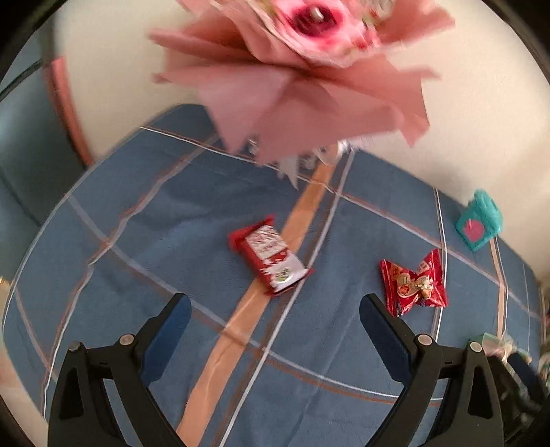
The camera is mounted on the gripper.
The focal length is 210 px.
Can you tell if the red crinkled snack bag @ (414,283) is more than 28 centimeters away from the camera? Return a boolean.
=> False
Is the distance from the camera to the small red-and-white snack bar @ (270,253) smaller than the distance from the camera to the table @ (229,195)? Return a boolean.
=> True
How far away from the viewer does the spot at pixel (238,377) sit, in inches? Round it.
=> I'd say 6 inches.
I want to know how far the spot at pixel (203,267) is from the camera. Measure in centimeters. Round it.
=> 21 centimeters, roughly.
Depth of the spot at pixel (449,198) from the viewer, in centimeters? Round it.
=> The camera is 34 centimeters from the spot at pixel (449,198).
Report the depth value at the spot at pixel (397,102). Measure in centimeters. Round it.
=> It's 14 centimeters away.
